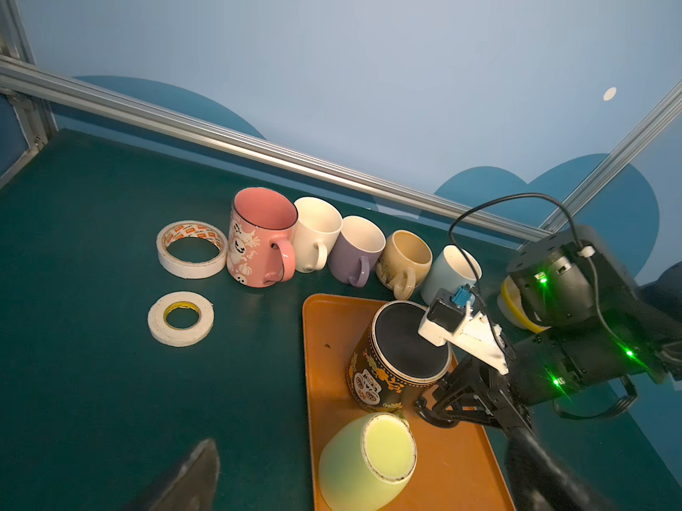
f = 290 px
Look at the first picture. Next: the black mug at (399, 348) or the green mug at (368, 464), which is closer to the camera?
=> green mug
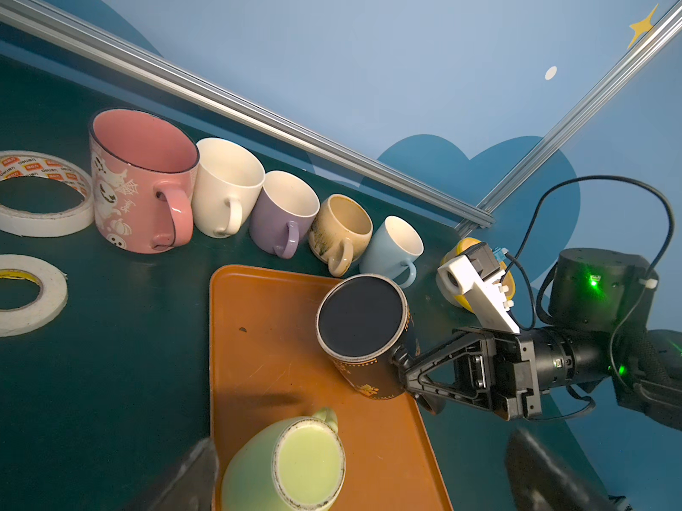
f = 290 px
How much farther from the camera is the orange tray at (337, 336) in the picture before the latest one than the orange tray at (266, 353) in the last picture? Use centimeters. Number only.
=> 9.3
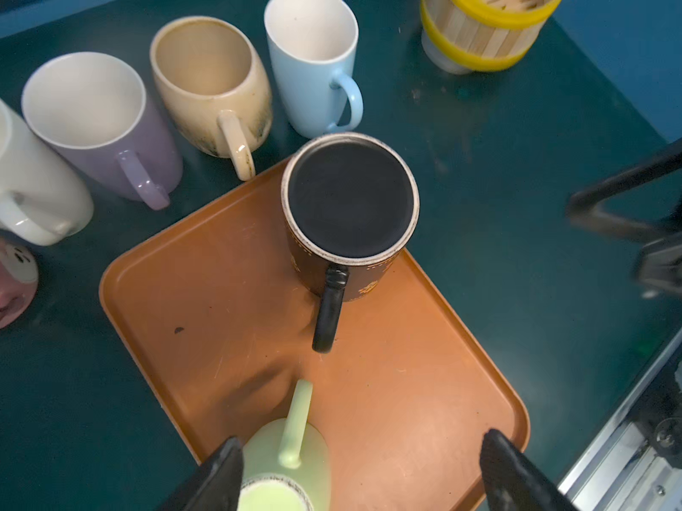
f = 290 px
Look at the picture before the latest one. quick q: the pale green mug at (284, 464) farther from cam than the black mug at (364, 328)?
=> Nope
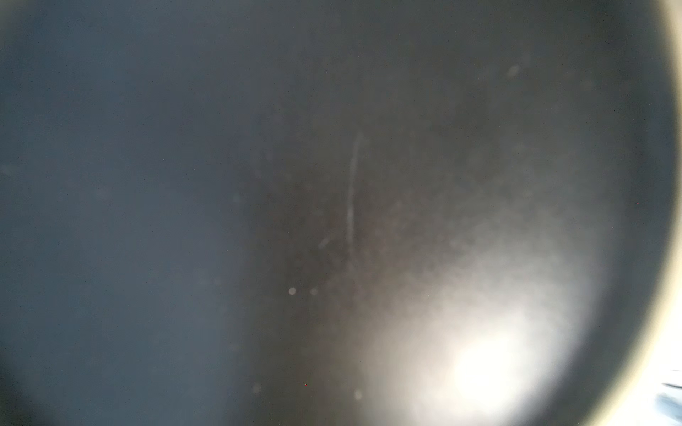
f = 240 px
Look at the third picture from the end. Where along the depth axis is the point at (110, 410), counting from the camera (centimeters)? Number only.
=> 24.3
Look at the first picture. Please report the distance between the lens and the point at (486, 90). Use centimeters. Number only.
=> 57.4
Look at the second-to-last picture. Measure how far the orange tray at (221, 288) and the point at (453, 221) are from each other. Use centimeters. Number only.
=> 27.1
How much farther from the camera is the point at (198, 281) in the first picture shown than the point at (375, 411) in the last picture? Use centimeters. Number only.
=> 35.0
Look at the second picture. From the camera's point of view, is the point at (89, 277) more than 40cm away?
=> Nope
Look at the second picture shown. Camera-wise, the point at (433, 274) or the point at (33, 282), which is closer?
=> point at (33, 282)
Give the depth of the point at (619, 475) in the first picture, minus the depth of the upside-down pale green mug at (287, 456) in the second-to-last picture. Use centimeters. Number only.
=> 26.8
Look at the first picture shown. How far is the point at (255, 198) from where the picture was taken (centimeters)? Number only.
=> 42.3
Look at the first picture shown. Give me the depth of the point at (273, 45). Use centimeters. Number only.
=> 48.8
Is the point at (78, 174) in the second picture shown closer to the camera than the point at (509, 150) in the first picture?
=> Yep
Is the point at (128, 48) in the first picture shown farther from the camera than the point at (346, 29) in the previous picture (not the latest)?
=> Yep
